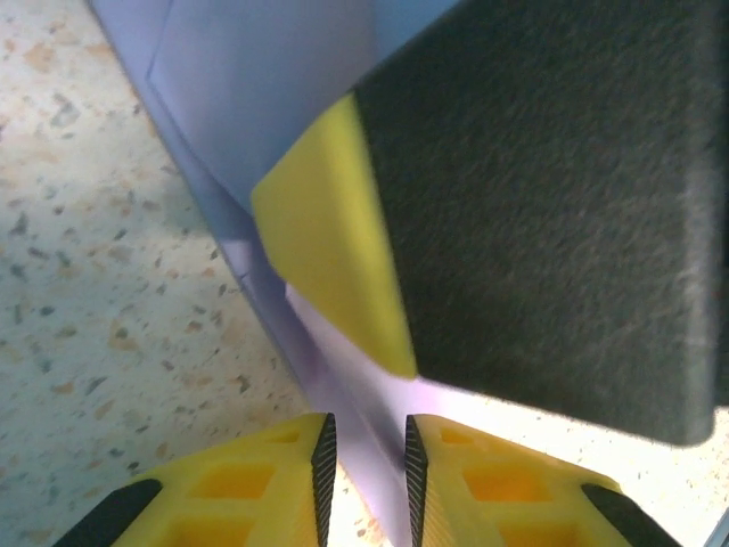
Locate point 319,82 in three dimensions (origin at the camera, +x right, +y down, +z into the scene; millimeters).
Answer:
(-10, -43, 99)

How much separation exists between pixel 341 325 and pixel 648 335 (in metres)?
0.04

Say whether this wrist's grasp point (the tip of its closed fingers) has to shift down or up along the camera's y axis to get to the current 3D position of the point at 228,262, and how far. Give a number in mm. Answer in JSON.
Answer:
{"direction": "up", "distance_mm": 36}

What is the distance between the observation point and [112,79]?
7.7 centimetres

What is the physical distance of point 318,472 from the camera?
7.2cm

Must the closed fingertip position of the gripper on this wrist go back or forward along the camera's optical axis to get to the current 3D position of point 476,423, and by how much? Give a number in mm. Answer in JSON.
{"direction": "forward", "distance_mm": 40}

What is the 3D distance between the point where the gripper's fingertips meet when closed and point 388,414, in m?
0.02

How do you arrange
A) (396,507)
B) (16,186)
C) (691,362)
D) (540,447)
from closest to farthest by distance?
(691,362), (16,186), (396,507), (540,447)

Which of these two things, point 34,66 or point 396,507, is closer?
point 34,66

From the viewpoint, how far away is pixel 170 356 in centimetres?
8.4

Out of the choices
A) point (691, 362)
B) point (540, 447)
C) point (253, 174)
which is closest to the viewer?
point (691, 362)

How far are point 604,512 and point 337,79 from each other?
3.75 inches

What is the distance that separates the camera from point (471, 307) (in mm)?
48

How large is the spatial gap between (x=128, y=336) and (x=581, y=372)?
7.4 cm

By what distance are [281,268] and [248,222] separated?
0.071 ft

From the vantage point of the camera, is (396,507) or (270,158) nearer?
(270,158)

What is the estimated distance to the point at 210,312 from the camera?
0.09 meters

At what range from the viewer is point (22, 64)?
0.229 feet

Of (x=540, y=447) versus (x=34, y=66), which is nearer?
(x=34, y=66)

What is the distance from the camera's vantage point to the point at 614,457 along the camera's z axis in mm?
183

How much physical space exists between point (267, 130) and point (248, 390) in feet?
0.18

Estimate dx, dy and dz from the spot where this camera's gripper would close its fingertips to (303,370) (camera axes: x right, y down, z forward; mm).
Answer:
(-15, -12, 7)

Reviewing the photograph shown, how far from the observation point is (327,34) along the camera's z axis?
10.0 centimetres

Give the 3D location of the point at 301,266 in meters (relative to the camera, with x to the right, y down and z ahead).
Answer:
(-0.010, -0.001, 0.068)

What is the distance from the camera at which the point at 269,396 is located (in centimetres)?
9.6

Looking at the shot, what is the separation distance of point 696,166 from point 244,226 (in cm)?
7.6

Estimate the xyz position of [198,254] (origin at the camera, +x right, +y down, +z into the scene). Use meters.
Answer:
(-0.032, -0.004, 0.086)
